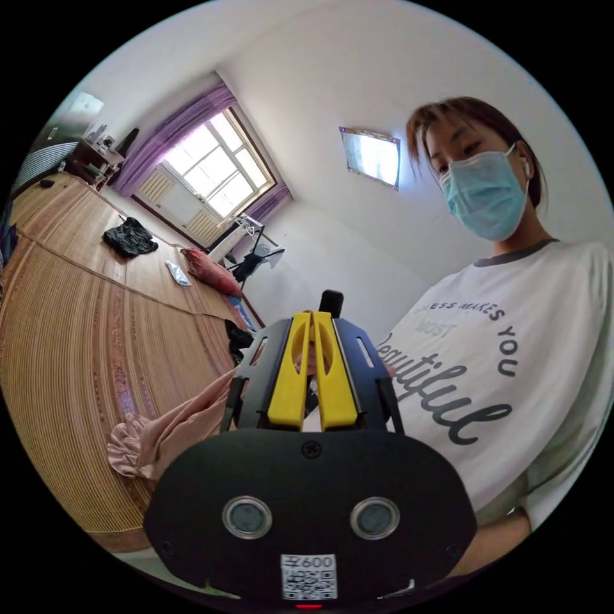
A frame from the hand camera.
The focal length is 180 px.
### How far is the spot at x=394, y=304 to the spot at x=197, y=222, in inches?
~227.2 inches

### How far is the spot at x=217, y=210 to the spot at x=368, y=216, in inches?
~173.5 inches

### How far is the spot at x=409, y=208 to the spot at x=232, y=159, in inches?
~187.8 inches

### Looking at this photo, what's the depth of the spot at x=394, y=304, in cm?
~371.3 centimetres

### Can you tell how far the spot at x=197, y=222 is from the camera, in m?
~4.333 metres

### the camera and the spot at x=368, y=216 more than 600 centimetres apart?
No

